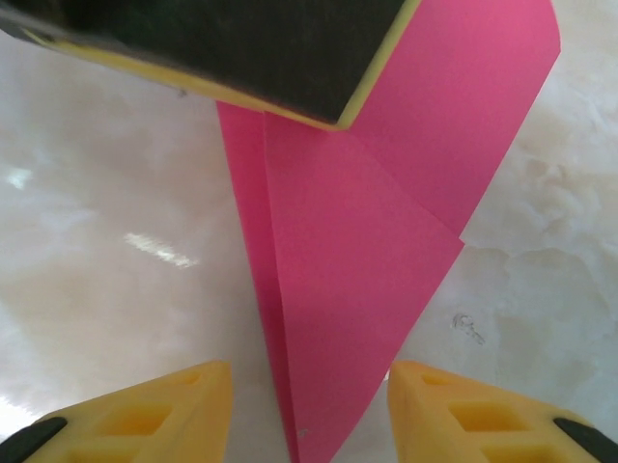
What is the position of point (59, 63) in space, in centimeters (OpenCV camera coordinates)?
(-7.7, -5.3, 11.6)

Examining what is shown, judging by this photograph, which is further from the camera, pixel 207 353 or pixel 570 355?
pixel 570 355

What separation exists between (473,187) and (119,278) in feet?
0.409

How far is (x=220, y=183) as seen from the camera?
4.80 inches

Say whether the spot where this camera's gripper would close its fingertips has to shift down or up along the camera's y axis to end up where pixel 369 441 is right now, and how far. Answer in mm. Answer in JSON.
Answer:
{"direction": "down", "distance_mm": 32}

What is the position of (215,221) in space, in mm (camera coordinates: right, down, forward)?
(-30, -5, 121)

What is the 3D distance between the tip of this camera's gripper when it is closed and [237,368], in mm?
34

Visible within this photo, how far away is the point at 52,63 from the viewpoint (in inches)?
4.53

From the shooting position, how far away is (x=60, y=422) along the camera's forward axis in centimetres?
6.3

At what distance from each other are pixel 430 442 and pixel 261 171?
9.1 centimetres

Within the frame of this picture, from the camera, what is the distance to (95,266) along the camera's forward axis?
0.112 m

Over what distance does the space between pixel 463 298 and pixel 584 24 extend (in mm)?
131

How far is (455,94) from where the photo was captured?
140 mm

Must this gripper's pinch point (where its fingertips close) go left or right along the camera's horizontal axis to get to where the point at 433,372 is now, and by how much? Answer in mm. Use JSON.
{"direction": "right", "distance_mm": 26}

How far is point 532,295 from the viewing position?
0.465ft

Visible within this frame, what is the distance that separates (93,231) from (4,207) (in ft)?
0.081

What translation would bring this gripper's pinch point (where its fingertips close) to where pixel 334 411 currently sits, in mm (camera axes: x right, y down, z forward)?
(7, 21, 28)

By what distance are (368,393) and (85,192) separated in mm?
109

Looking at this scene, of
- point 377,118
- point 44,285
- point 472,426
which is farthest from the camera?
point 377,118

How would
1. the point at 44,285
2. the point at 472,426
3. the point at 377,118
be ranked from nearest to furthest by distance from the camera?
1. the point at 472,426
2. the point at 44,285
3. the point at 377,118

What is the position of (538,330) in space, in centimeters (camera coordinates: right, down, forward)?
(8.6, 3.6, 14.1)

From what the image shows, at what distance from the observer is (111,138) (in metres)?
0.117

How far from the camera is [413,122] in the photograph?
135 mm

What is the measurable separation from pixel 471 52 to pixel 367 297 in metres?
0.101

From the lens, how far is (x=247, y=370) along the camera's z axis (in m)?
0.118

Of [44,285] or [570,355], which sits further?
[570,355]

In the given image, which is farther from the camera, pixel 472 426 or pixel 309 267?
pixel 309 267
